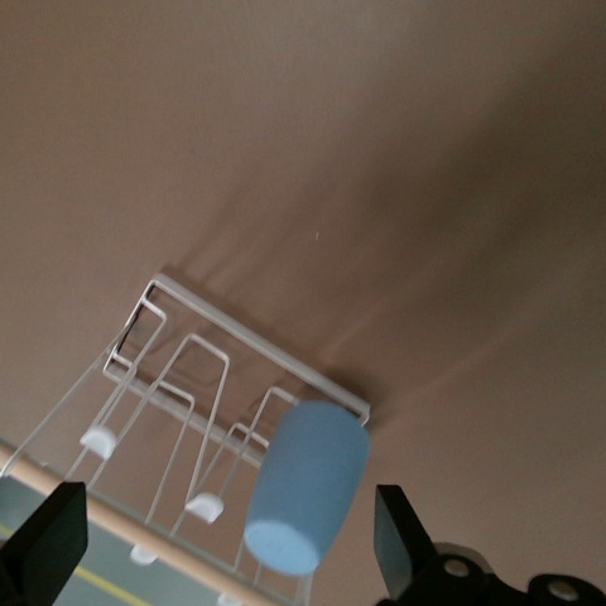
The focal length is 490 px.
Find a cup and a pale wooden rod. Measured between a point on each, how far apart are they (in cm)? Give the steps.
Cup: pixel (308, 486), depth ~ 33.4 cm
Pale wooden rod: pixel (109, 515), depth ~ 32.2 cm
Offset across the image ~ 13.4 cm
Depth offset = 33.4 - 32.2 = 1.2 cm
Straight-line distance = sqrt(offset across the image**2 + depth offset**2) = sqrt(13.4**2 + 1.2**2) = 13.5 cm
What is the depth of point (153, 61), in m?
0.327
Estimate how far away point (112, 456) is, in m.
0.576
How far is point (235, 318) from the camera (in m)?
0.426
